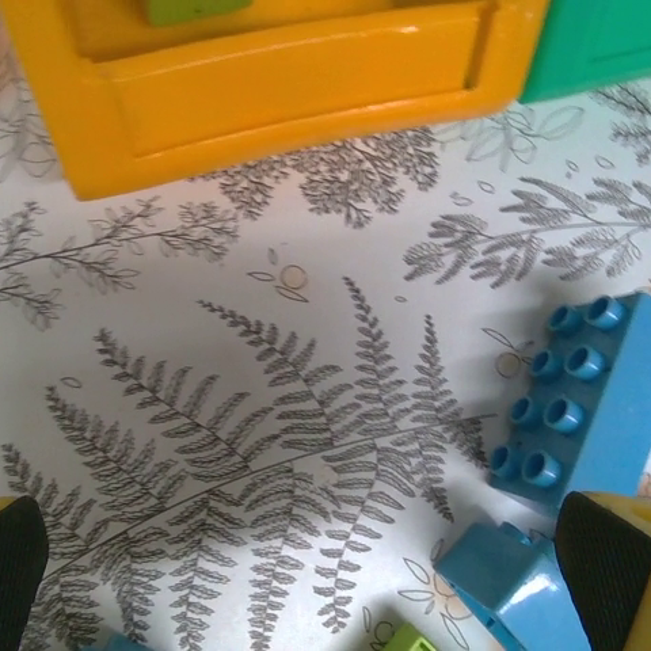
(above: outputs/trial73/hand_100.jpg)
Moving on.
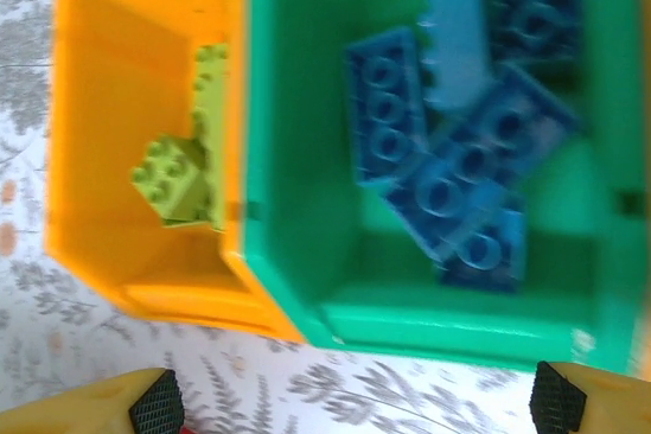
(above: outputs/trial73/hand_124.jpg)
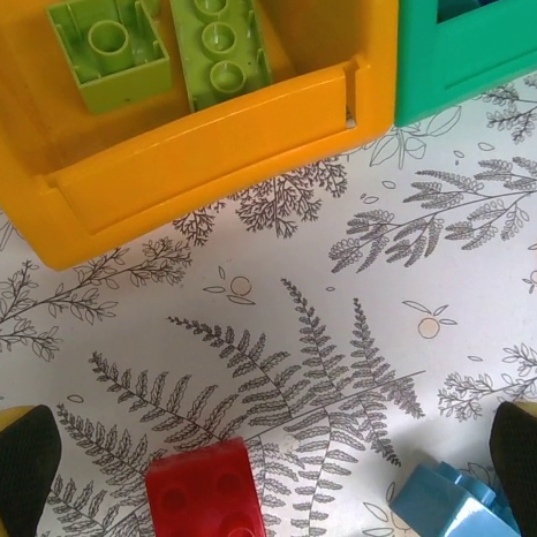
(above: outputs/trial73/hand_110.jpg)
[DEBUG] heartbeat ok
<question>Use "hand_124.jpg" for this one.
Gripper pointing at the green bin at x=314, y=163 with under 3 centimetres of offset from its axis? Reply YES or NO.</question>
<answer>YES</answer>
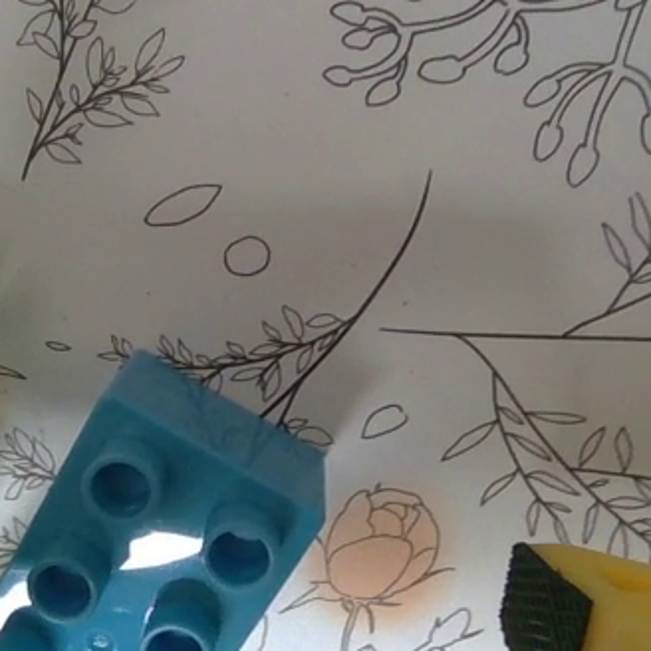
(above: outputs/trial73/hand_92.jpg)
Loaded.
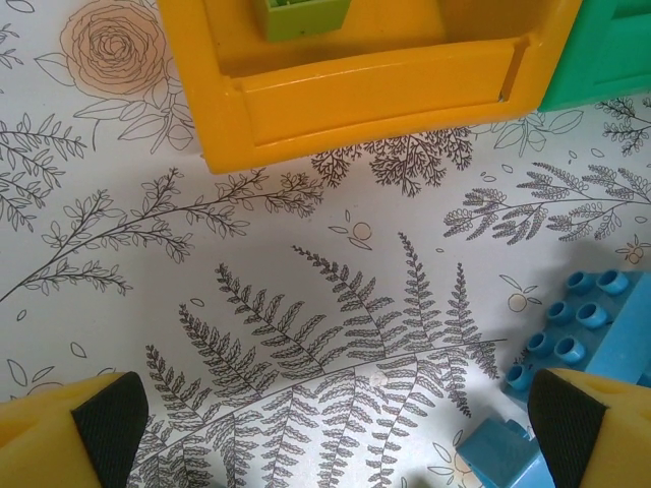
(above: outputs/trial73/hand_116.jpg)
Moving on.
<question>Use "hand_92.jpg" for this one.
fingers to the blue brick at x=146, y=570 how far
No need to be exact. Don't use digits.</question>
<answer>one centimetre</answer>
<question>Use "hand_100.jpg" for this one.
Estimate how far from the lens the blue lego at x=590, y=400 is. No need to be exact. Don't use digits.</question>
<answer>fourteen centimetres</answer>
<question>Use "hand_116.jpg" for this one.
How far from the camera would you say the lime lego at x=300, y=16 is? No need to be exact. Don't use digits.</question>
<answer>fourteen centimetres</answer>
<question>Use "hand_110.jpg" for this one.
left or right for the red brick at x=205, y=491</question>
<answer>left</answer>
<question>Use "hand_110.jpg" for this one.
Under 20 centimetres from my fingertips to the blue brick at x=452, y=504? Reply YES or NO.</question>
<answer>YES</answer>
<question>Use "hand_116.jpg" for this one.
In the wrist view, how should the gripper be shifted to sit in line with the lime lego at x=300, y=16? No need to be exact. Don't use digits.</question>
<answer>left: one centimetre; up: eight centimetres</answer>
